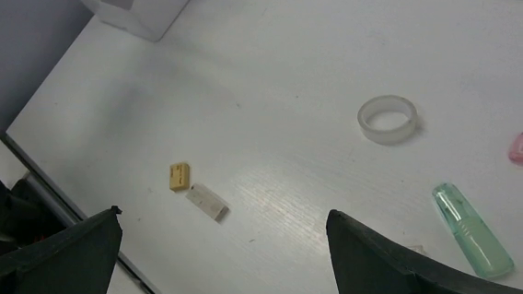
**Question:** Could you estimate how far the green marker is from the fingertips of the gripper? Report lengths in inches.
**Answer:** 9.8 inches

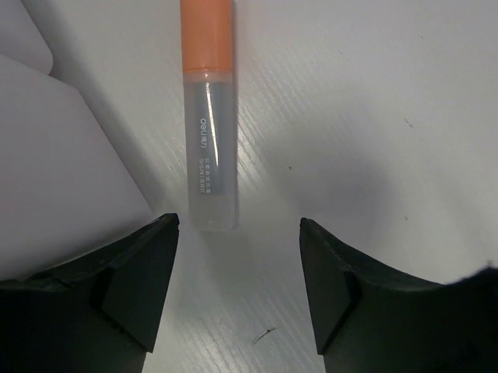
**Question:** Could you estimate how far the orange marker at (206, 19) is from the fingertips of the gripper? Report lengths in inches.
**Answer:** 3.8 inches

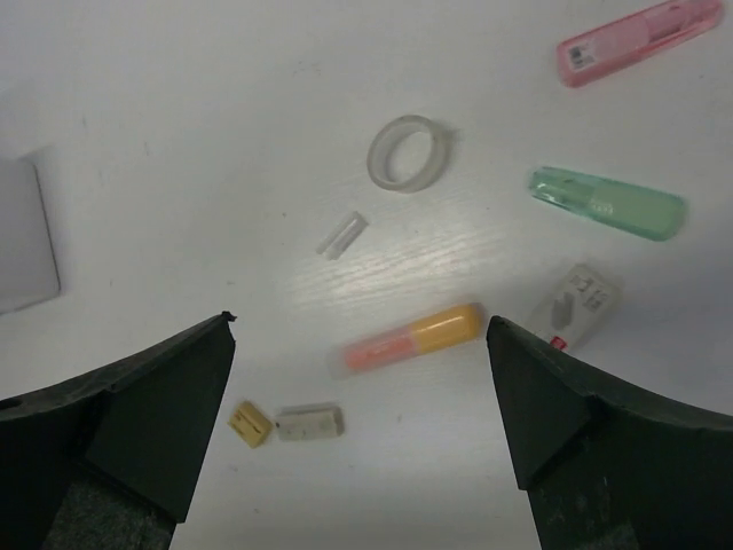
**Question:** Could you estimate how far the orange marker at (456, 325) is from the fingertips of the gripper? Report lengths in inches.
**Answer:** 6.2 inches

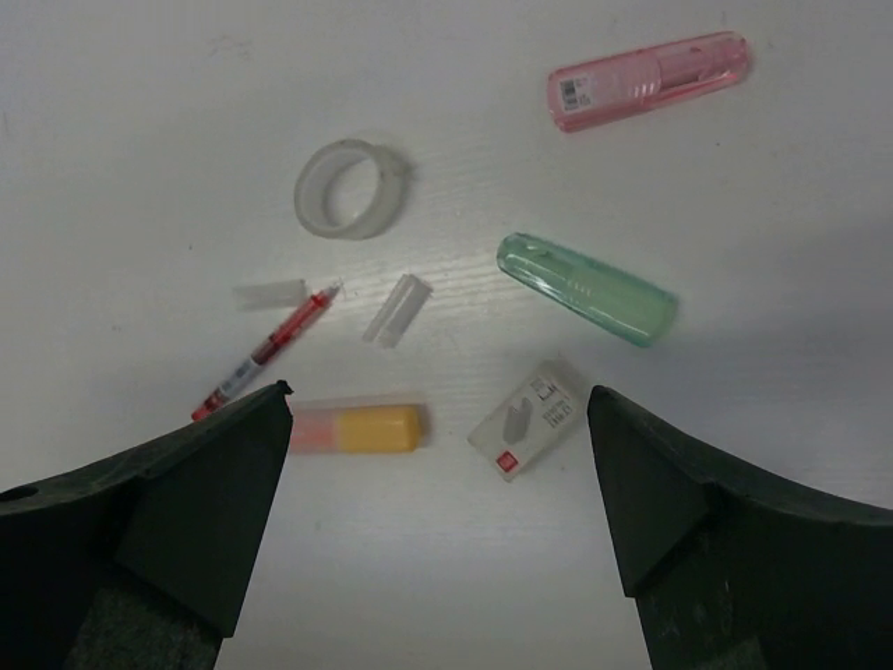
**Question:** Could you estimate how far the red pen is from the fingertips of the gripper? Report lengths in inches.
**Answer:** 6.7 inches

